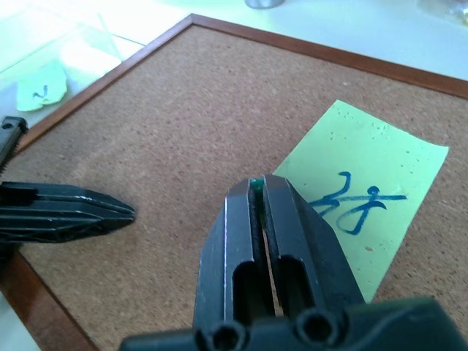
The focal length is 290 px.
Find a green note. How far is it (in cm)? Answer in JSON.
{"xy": [364, 173], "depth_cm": 18.0}
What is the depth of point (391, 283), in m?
0.142
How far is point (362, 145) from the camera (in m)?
0.193
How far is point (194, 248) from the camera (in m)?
0.166
